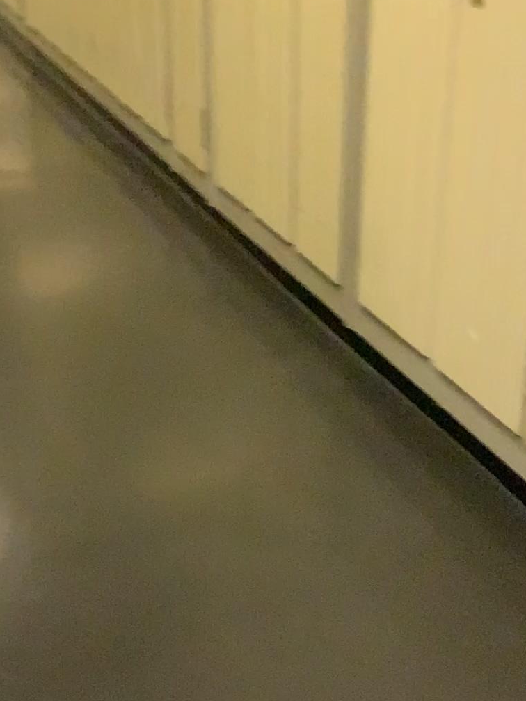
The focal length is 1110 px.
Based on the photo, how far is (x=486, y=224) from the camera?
2.13 m

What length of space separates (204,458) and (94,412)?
0.34 m

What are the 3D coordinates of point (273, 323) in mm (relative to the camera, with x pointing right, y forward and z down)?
(27, 3098, -75)

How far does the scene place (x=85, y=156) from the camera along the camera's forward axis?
4.41m

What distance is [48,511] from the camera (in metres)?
2.30

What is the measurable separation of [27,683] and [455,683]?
72 cm

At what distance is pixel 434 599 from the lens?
2041mm

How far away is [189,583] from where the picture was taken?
2084 mm

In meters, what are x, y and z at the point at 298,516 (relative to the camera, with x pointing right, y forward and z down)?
(0.07, 2.28, 0.34)

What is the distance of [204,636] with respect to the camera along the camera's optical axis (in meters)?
1.95

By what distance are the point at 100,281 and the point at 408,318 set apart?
1191 mm

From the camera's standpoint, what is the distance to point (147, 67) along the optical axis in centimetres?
395

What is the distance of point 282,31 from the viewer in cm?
284

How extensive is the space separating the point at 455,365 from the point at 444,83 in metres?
0.58

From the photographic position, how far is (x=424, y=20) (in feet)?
7.26

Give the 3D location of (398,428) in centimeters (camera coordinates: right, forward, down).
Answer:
(31, 257, 18)
